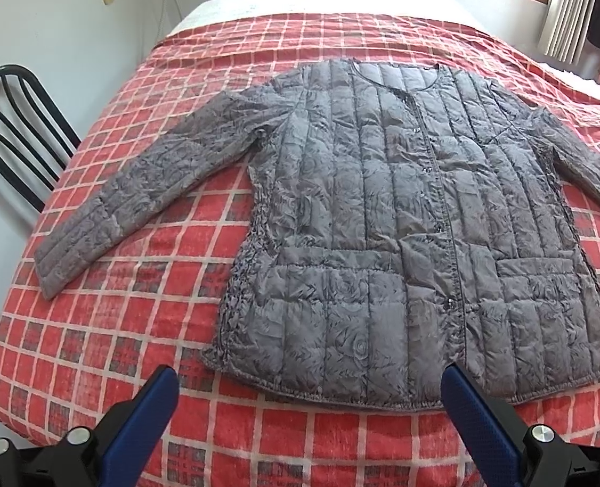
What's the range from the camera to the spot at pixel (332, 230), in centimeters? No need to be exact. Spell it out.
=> Thirty-five centimetres.
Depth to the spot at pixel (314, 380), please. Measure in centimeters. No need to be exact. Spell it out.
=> Twenty-six centimetres.
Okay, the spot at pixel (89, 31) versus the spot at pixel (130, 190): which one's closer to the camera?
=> The spot at pixel (130, 190).
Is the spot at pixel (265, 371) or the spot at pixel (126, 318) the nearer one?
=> The spot at pixel (265, 371).
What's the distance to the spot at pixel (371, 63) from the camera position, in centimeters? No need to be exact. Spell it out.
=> Fifty-six centimetres.
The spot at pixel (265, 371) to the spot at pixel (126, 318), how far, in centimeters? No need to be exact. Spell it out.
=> Nineteen centimetres.
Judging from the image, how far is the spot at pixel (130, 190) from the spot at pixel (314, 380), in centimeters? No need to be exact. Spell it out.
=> Thirty-six centimetres.
